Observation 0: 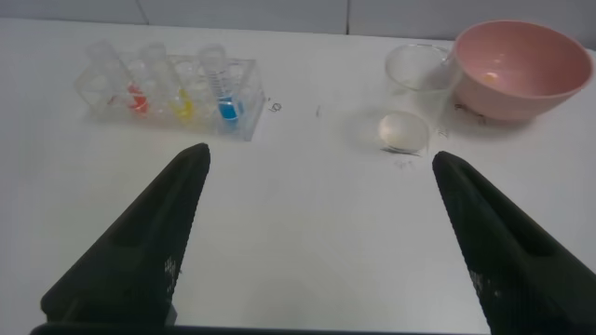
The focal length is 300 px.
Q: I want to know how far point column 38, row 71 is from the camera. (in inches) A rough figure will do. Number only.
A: 22
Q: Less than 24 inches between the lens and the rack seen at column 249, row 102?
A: yep
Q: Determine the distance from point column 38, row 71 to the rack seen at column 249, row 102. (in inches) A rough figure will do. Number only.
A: 17
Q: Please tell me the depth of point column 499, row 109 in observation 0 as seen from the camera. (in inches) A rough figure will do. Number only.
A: 14
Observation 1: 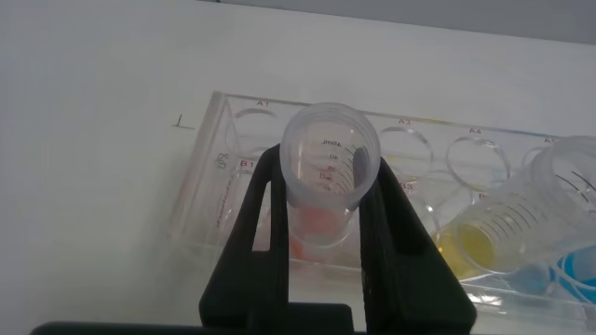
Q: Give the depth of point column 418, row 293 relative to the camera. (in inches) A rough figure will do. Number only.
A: 3
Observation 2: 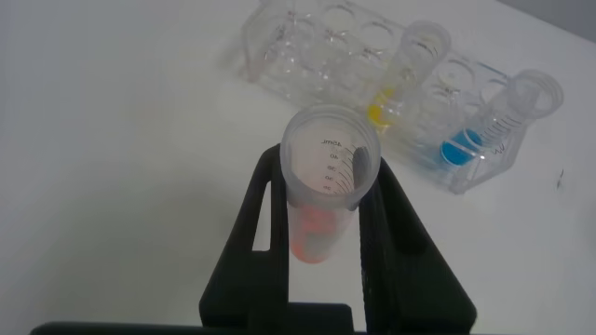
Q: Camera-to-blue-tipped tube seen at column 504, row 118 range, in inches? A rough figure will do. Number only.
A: 7
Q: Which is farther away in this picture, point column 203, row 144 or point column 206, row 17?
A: point column 206, row 17
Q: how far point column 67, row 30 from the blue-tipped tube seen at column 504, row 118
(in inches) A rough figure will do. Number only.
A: 17
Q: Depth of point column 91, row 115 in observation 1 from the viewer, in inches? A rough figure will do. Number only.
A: 9
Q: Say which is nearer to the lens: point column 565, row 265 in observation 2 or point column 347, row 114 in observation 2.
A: point column 347, row 114 in observation 2
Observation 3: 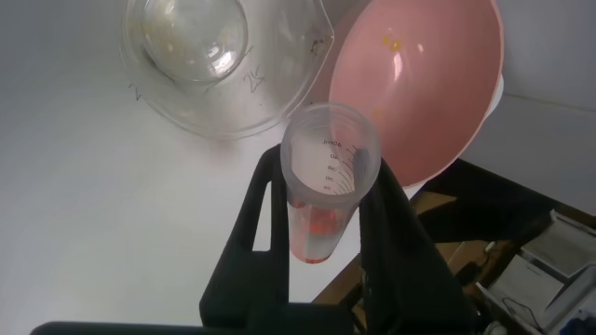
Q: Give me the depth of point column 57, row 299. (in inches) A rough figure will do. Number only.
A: 9
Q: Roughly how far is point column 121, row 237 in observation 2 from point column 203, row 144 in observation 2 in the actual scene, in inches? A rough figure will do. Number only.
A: 4
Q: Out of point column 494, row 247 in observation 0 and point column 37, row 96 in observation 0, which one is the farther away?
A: point column 37, row 96 in observation 0
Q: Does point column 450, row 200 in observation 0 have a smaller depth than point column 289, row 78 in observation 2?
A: yep
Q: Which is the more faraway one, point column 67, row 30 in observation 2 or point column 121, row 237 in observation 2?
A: point column 67, row 30 in observation 2
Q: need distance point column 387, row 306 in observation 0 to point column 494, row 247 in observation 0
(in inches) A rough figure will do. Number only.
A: 9
